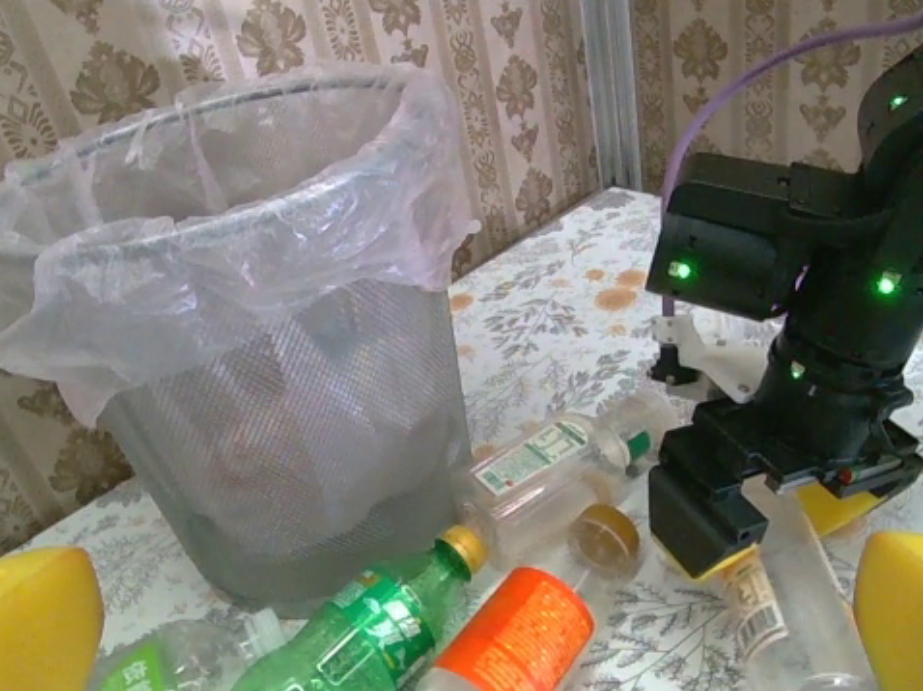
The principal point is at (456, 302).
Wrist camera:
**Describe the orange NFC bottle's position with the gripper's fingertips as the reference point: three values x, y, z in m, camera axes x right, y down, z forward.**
(0.017, 0.148, 0.265)

